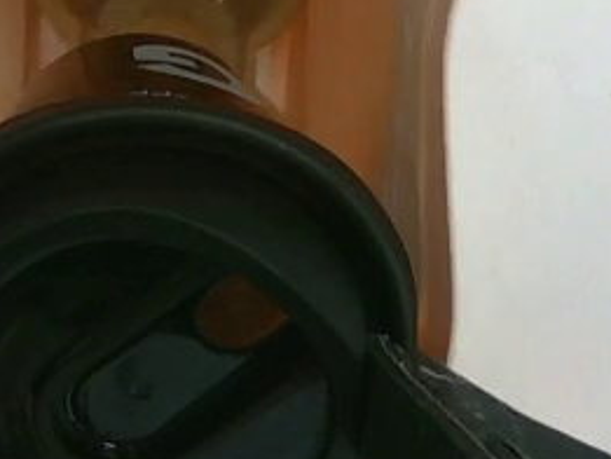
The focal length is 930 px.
Input: Pixel 12,305 to pixel 76,457, how far, in inches? Digits only.
Output: 1.0
Input: Please tell me whether pixel 548,40 or pixel 197,244 is farther from the camera.
Output: pixel 548,40
Input: Find the depth of pixel 12,305. Answer in inches. Digits only.
Output: 5.1
Input: For this image, is pixel 76,457 less than 10 in away from the camera? (Y/N)
Output: Y
Input: If you stretched a string from pixel 193,429 straight to pixel 134,162, how long would it be, in inches? Digits only.
Output: 1.6
Input: Say how far pixel 197,244 is from pixel 97,401. Answer in inches. Digits only.
Output: 1.3
Input: Work out how far pixel 193,429 is from the camera's viewpoint. Answer in inches. Digits only.
Output: 5.5
